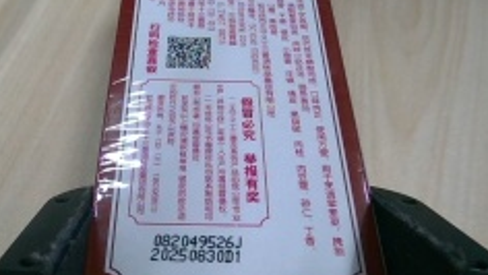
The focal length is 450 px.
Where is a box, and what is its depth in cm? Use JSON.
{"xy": [234, 240], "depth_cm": 7.9}
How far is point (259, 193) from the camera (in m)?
0.08
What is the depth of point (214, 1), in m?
0.11
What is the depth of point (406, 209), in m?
0.08
